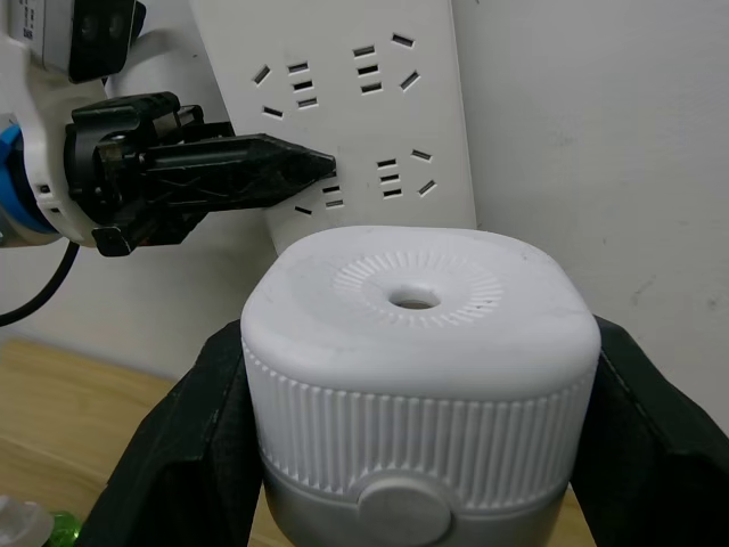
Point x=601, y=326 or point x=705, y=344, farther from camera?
point x=705, y=344

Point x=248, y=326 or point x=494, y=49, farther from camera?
point x=494, y=49

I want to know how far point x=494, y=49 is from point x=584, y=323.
16 cm

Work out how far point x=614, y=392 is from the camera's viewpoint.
7 cm

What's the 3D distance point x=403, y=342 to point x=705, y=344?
24 cm

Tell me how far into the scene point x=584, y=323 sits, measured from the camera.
7 cm

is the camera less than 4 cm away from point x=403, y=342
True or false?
false

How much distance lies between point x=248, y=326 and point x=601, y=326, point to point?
6 cm

